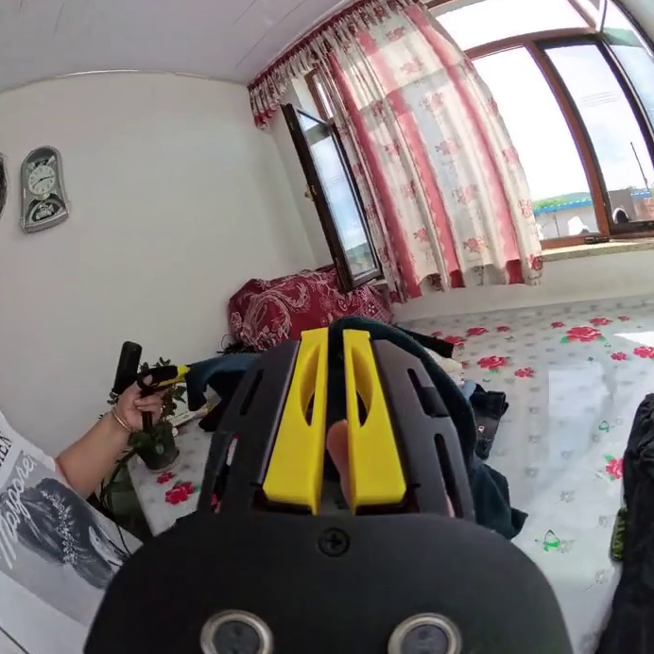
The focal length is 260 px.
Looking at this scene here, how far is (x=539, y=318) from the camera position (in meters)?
1.50

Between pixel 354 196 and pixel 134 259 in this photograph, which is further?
pixel 354 196

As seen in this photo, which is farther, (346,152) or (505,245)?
(346,152)

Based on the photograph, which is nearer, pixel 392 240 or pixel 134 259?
pixel 134 259

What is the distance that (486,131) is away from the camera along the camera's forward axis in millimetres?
1352

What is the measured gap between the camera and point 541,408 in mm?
787

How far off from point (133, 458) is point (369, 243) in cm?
248.0

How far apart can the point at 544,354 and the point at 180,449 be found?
6.753 ft

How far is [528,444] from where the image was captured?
66.7 centimetres

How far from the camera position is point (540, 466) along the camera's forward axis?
567mm

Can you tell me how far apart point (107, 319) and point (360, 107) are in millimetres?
2448

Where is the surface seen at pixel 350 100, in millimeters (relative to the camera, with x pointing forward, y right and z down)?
(1742, 200, -1888)

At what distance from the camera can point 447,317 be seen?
2.04 m

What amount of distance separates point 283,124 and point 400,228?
158.8cm

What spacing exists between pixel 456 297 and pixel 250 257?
170.7 centimetres

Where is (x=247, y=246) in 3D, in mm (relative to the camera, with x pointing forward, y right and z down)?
(2104, -667, -680)

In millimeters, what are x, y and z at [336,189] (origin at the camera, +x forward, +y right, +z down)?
(2309, 96, -1294)

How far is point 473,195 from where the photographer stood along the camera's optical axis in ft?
5.23

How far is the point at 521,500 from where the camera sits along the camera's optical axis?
49.8 centimetres

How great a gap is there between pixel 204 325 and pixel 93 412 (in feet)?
3.14

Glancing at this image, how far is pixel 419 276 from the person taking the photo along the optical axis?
202.6 cm
